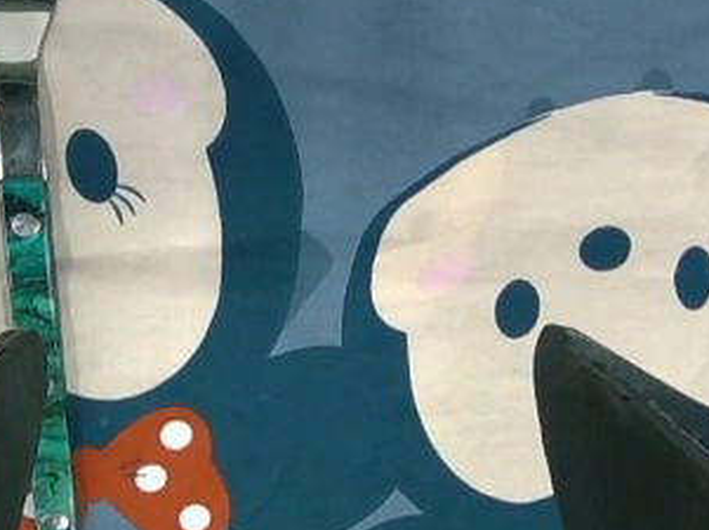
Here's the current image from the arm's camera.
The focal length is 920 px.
What depth does the camera see pixel (415, 378) at, in centimeters? No need to be exact. Number only.
28
Which is closer to the camera if you compare pixel (644, 314) and pixel (81, 67)?
pixel (81, 67)
Work out how far pixel (484, 316) is from the camera's viewpoint. In centimeters, please. No need to be exact. Number only.
28
Of pixel (599, 250) and pixel (300, 10), which has the smaller depth?
pixel (300, 10)
Distance of pixel (460, 38) from the lens, in centimeters? No need to be exact. Number only.
25
Any idea how far pixel (415, 378) is from pixel (644, 314), in centimeters? No need to be exact. Number only.
7
What's the spatial distance between pixel (484, 316) and pixel (81, 67), in centimeters? No need to be exact. Number only.
14
